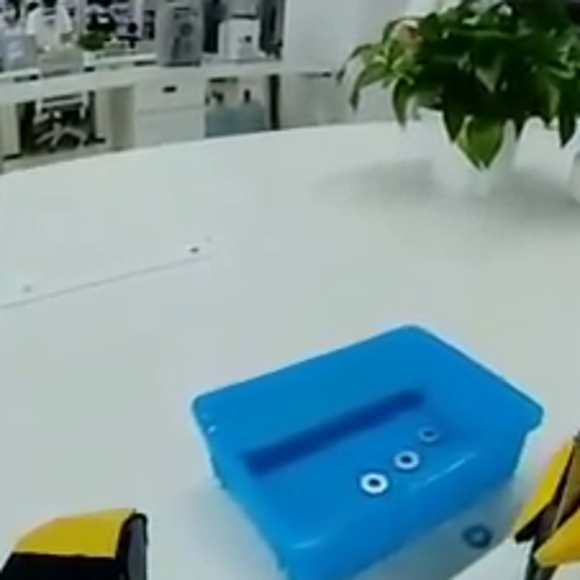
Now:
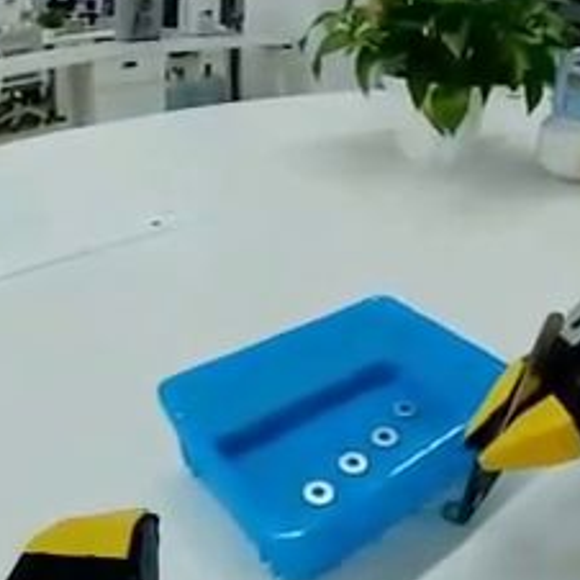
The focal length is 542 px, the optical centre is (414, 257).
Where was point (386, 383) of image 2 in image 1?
[412, 409]
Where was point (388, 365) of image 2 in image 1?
[416, 392]
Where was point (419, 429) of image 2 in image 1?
[440, 454]
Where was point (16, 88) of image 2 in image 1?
[56, 109]
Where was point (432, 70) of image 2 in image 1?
[467, 103]
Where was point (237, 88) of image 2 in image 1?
[276, 115]
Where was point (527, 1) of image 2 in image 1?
[561, 34]
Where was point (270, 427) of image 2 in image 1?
[299, 447]
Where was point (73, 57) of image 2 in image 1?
[113, 80]
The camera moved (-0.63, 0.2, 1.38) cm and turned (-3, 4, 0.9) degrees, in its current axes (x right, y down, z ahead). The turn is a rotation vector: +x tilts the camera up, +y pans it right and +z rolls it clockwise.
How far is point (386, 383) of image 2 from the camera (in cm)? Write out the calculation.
Same point in image 1: (412, 409)
Lens distortion: small
Corrected for the turn = (412, 409) rotated by (3, -4, -0.9) degrees = (377, 379)
Parallax in x = 377 - 386 = -9 px, too small to triangulate
Depth ~ 35.5 cm
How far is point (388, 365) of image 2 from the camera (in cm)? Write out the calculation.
Same point in image 1: (416, 392)
Lens distortion: small
Corrected for the turn = (416, 392) rotated by (3, -4, -0.9) degrees = (380, 363)
Parallax in x = 380 - 388 = -8 px, too small to triangulate
Depth ~ 36.3 cm
